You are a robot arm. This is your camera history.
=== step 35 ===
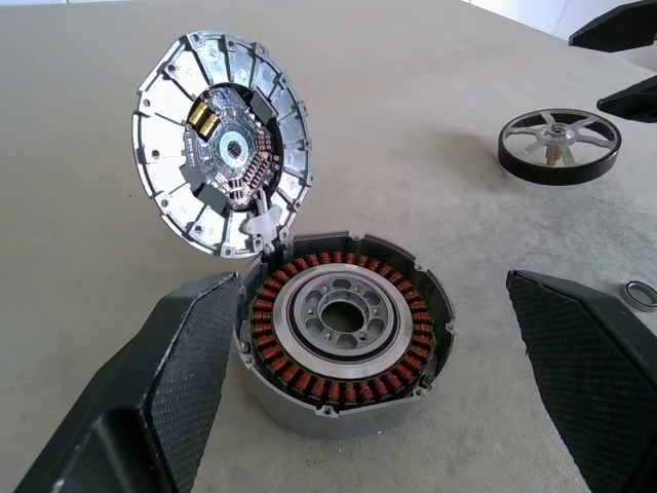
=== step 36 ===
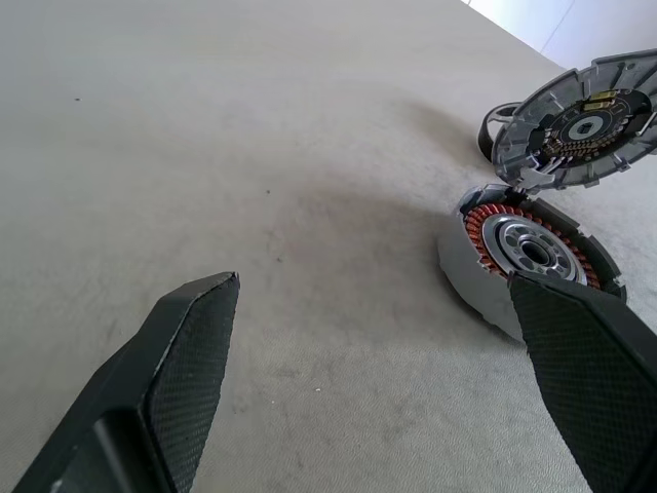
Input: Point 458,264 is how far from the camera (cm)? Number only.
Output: 17.7
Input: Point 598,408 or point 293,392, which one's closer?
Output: point 598,408
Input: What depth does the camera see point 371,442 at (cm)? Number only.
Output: 12.6
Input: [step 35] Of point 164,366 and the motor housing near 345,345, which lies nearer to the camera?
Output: point 164,366
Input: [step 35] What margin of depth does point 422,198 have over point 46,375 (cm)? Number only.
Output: 11.4
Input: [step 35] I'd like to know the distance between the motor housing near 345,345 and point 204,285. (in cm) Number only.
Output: 8.7
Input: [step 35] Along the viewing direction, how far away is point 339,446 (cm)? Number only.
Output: 14.8
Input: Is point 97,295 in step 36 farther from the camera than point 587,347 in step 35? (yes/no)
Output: Yes
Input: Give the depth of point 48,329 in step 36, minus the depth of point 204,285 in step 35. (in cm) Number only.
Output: 3.5
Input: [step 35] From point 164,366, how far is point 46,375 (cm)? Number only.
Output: 12.8
